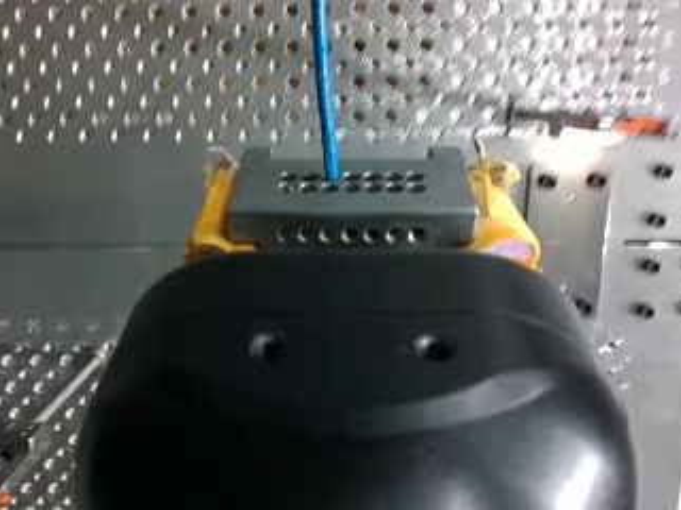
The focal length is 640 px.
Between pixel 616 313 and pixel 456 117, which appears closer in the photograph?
pixel 456 117

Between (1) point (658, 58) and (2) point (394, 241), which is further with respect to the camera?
(1) point (658, 58)

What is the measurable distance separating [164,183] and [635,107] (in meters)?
0.29

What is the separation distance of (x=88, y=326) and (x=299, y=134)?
19.3cm

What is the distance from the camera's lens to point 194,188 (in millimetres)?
407

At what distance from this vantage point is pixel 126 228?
41.3 centimetres

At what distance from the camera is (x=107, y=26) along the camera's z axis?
0.38 m

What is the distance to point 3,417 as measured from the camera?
447 mm

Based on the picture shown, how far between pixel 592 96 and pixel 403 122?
0.377 ft

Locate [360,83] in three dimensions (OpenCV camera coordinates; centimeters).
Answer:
(1.2, -10.6, 39.7)

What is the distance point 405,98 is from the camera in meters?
0.40

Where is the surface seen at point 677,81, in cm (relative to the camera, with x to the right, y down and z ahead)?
(20.3, -10.4, 39.1)

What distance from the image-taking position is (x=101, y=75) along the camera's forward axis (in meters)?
0.39

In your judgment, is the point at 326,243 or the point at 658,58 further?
the point at 658,58

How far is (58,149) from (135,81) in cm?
6.6

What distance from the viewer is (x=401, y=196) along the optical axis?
4.89 inches

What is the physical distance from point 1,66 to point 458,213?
367 mm

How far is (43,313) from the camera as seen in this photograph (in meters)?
0.43

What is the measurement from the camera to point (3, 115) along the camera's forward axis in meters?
0.40

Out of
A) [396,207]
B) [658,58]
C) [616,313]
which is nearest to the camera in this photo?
[396,207]

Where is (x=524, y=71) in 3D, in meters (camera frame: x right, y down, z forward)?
(0.111, -0.111, 0.389)

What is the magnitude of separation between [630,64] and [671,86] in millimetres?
29

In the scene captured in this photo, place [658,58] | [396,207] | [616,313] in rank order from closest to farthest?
[396,207]
[658,58]
[616,313]
